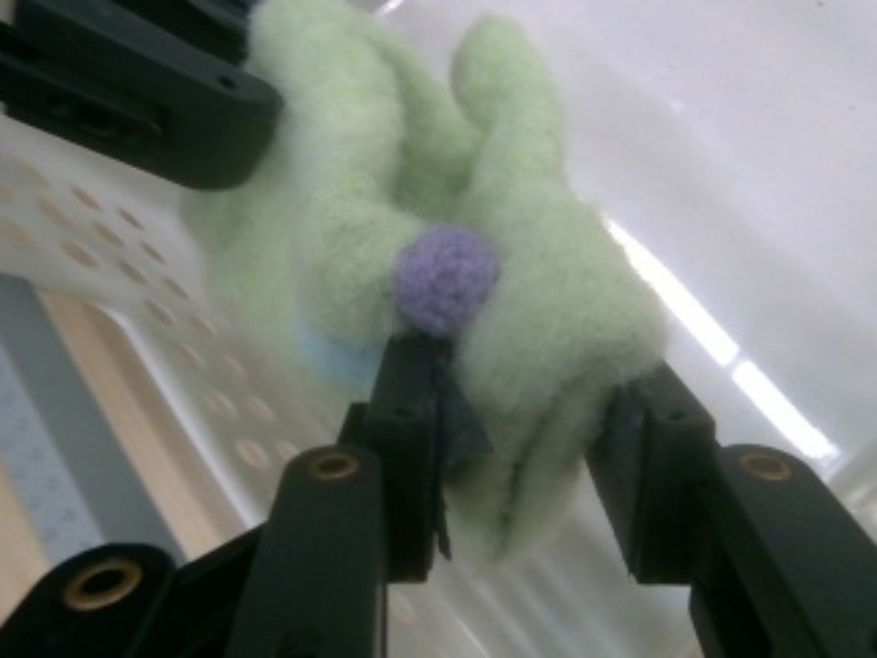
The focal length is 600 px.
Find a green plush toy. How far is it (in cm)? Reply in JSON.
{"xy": [346, 248], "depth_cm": 7.8}
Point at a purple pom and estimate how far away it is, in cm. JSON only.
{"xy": [448, 267], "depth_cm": 7.6}
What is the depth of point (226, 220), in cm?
12.3
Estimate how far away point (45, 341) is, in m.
0.108
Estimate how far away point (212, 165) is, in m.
0.093
